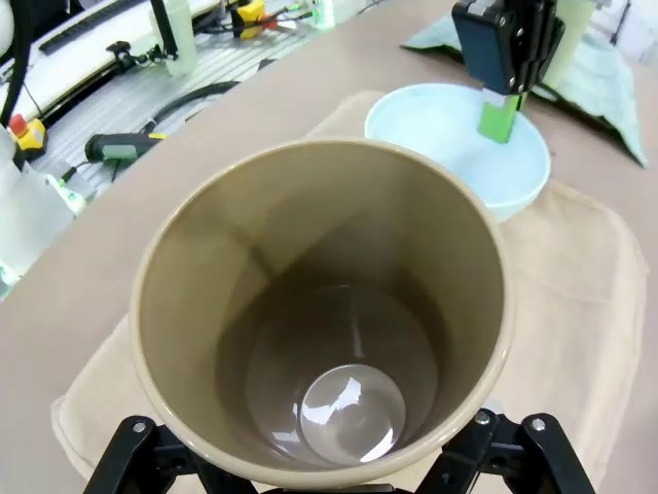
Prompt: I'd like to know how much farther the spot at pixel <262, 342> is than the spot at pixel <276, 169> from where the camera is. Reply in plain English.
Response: About 3.3 centimeters further away.

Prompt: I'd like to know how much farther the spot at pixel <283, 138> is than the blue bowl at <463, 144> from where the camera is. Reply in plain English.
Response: About 11.5 centimeters further away.

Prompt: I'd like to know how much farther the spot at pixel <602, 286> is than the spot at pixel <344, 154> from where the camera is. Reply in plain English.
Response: About 14.3 centimeters further away.

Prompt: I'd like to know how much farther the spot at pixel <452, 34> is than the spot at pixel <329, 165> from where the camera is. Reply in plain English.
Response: About 35.5 centimeters further away.

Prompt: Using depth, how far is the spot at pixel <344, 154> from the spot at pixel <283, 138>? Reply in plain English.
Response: I'd say 26.6 centimeters.

